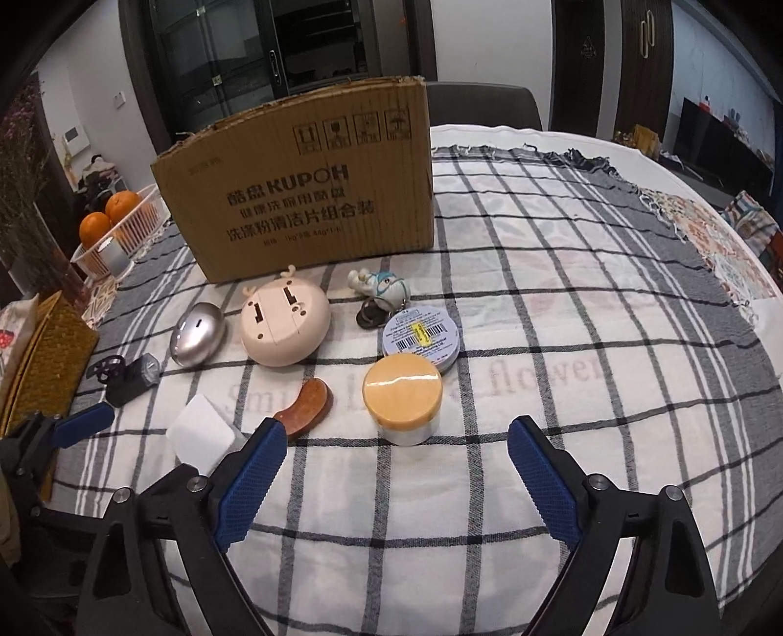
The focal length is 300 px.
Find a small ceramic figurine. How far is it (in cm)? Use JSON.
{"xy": [390, 292], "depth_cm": 21.0}
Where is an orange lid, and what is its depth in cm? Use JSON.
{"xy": [403, 385], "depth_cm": 14.7}
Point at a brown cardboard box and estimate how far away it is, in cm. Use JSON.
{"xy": [324, 175], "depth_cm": 19.6}
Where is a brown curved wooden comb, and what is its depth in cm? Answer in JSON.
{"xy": [311, 407], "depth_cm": 17.6}
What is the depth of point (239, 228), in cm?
22.4
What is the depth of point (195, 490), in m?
0.063
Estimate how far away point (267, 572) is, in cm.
12.2
